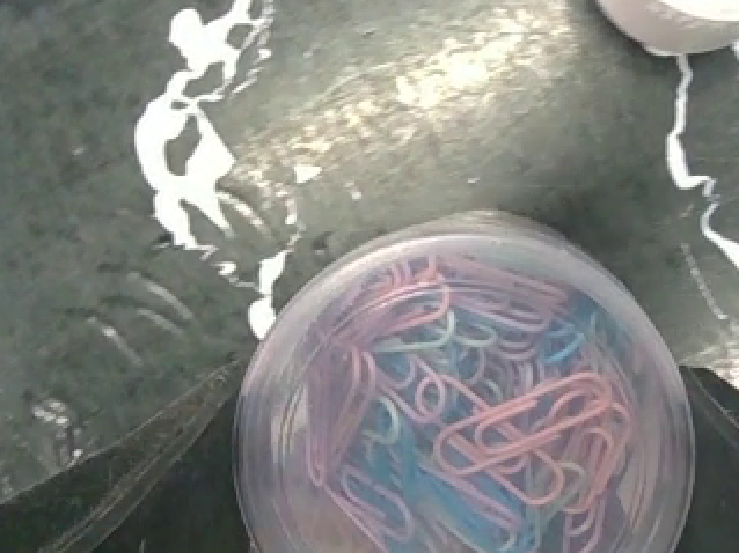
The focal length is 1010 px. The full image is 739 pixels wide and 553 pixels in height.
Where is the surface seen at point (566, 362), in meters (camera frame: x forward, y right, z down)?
(0.129, 0.026, 0.011)

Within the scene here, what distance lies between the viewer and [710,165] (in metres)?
0.17

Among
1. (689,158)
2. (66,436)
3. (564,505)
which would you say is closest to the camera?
(564,505)

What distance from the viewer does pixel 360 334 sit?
0.13 metres

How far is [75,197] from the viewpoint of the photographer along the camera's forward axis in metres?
0.19

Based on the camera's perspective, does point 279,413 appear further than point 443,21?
No

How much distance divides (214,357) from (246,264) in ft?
0.06

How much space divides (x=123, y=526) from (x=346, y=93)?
4.20 inches

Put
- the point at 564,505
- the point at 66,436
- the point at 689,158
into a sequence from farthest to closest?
1. the point at 66,436
2. the point at 689,158
3. the point at 564,505

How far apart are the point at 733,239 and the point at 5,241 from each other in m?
0.13

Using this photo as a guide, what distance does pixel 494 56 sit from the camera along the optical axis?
178mm

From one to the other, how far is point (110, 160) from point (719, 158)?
111 millimetres

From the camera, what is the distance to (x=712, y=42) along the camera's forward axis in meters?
0.15

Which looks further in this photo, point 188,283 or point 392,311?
point 188,283

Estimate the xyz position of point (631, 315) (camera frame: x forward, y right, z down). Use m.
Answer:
(0.131, 0.035, 0.005)

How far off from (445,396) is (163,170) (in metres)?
0.08

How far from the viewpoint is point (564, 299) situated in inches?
5.14

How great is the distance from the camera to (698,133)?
174 mm

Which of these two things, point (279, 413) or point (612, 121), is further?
point (612, 121)

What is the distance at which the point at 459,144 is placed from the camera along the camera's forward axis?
0.18m

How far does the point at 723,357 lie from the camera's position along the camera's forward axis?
0.580 ft

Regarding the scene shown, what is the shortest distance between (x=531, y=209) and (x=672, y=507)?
65mm

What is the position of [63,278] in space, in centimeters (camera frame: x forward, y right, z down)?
(19.3, -5.6, 0.0)
